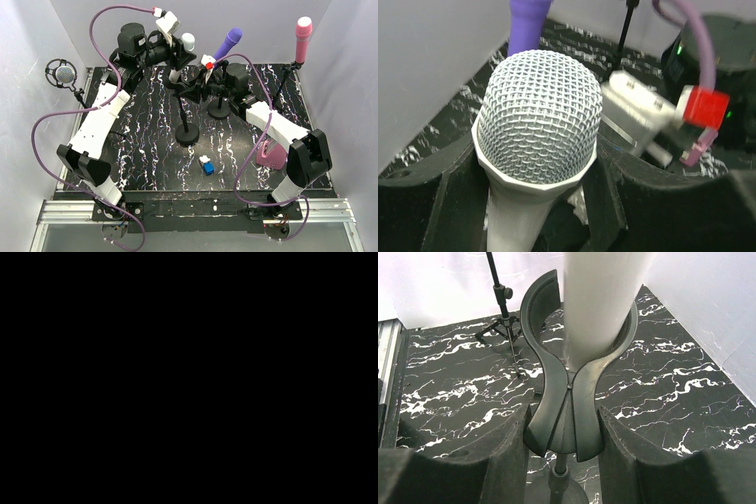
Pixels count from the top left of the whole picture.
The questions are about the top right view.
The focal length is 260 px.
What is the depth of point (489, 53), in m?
0.777
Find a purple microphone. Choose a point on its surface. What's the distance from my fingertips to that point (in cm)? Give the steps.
Where the fingertips would meet: at (536, 127), depth ~ 14.9 cm
Purple microphone: at (529, 0), depth ~ 25.8 cm
Forward = object depth - fingertip depth = 25.8 - 14.9 = 10.9 cm
Right of the fingertips ~ -0.7 cm
Down from the fingertips ~ -11.2 cm
Distance = sqrt(forward**2 + right**2 + down**2) = sqrt(10.9**2 + (-0.7)**2 + (-11.2)**2) = 15.6 cm
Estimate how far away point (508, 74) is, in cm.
9.3
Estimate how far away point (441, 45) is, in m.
0.606
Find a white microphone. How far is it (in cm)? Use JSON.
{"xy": [537, 133], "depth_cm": 8.6}
